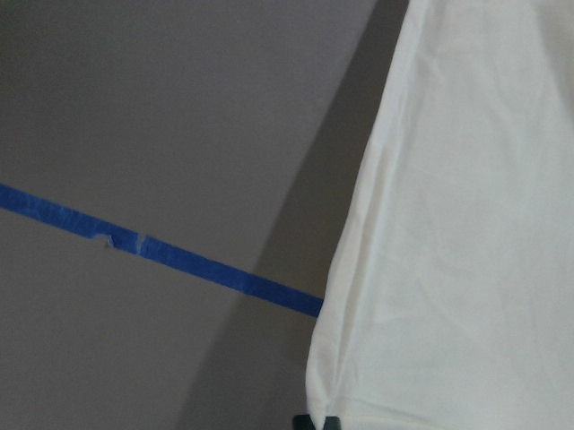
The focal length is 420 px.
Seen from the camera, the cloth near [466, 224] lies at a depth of 21 cm.
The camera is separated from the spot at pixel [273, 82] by 20 cm.
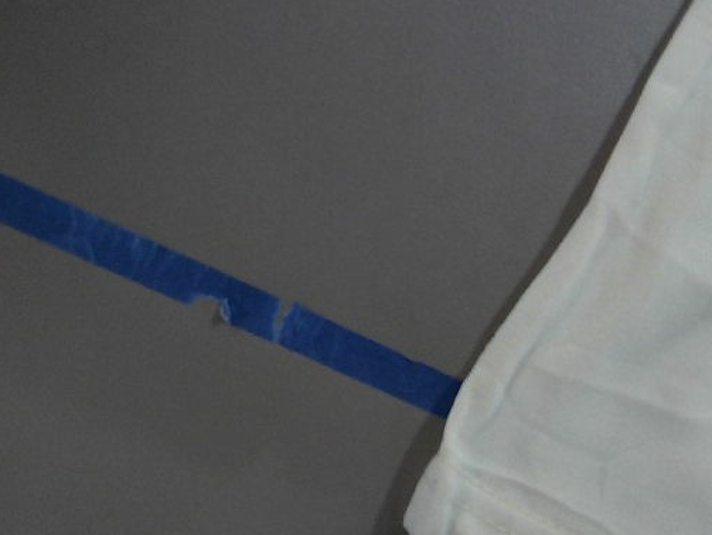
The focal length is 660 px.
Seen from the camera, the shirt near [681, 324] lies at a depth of 16 cm.
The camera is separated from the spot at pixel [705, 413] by 17 cm.
